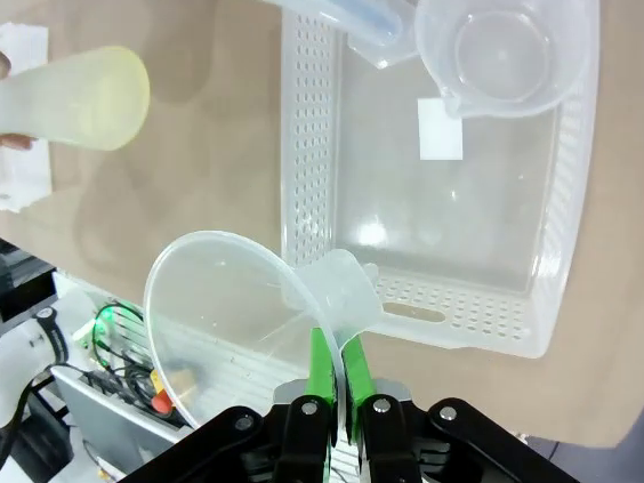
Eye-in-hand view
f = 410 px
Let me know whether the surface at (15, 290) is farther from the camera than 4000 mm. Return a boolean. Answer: False
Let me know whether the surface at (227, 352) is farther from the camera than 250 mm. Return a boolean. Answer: False
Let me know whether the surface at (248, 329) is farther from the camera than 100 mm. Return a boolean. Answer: True
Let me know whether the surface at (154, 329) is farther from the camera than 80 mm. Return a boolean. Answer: True
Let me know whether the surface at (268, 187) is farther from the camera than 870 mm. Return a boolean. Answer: False
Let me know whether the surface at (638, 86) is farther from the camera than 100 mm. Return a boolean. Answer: True
